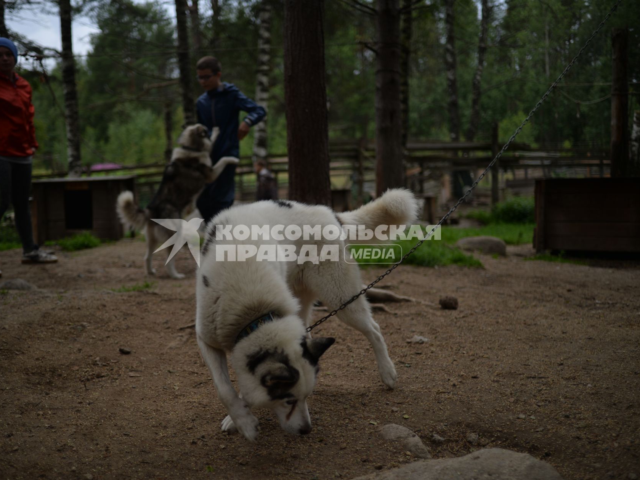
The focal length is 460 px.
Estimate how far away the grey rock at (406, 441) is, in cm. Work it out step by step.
Edges: (380, 427), (431, 456)
True size ≈ 31.0 cm
Size in pixels = √((431 − 380)² + (456 − 427)²) = 59 px
Distance = focal length × true size / size in pixels = 460 × 31.0 / 59 = 241.7 cm
